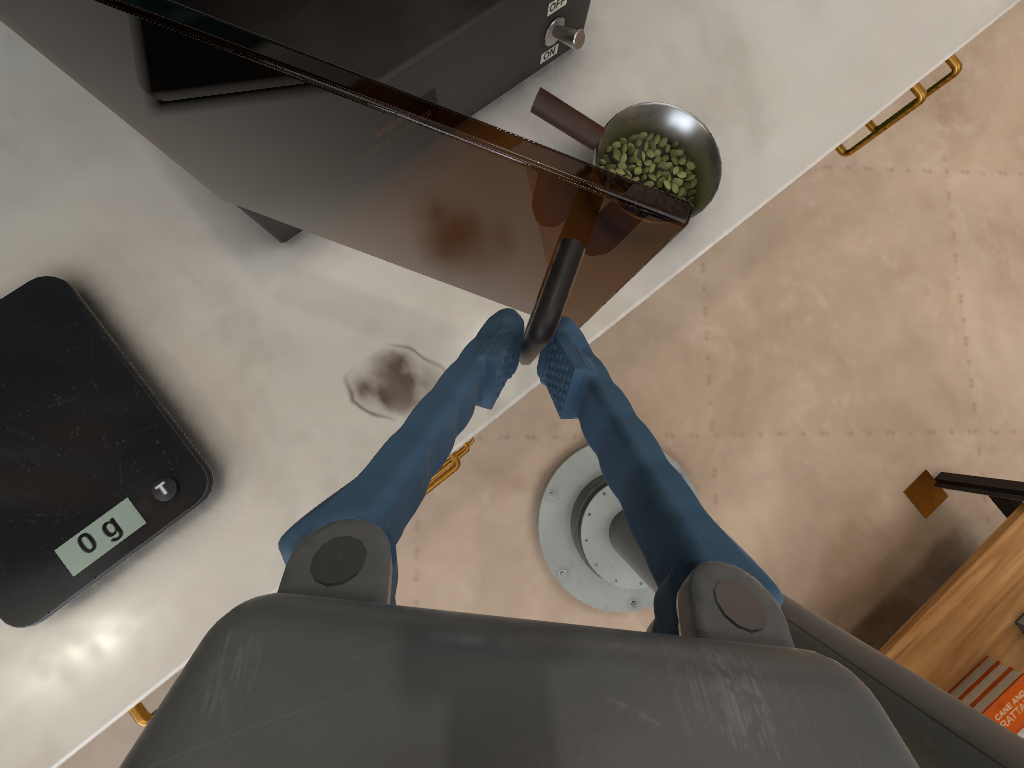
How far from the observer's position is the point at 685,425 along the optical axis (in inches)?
49.12

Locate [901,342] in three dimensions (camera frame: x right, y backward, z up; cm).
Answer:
(142.7, -132.7, 15.2)

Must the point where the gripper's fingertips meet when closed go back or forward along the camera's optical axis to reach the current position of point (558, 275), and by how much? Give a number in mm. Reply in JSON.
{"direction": "back", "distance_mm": 45}

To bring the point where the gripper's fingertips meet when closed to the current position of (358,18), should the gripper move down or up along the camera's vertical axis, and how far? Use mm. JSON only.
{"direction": "up", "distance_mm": 233}

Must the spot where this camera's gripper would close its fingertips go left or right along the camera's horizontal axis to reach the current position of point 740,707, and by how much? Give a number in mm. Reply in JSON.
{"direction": "right", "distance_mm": 21}

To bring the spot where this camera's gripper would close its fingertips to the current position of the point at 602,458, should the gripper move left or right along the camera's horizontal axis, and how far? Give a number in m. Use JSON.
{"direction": "right", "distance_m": 0.022}

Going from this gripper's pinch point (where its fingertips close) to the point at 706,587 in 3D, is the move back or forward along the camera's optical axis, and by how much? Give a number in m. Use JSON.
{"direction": "back", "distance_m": 0.104}

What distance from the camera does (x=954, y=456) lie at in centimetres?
130.2

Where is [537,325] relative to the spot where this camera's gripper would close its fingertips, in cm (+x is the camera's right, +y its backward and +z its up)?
(0.0, 4.4, 0.1)

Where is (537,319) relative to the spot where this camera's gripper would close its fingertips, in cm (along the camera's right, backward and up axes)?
(0.0, 4.5, 0.3)

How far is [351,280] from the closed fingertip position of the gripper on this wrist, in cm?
21.6

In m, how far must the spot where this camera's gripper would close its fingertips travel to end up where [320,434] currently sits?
0.220

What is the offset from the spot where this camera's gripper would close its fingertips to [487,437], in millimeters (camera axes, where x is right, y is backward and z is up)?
(-90, -1025, -197)

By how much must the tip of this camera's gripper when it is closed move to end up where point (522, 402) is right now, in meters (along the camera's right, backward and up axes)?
(0.026, -1.043, -0.082)

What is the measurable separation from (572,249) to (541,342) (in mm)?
35

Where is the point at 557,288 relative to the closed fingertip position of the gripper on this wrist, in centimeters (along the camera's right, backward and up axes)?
(0.7, 4.6, 1.4)

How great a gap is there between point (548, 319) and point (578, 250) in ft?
0.092

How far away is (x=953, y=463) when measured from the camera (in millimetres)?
1299

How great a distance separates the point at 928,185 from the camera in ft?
4.568
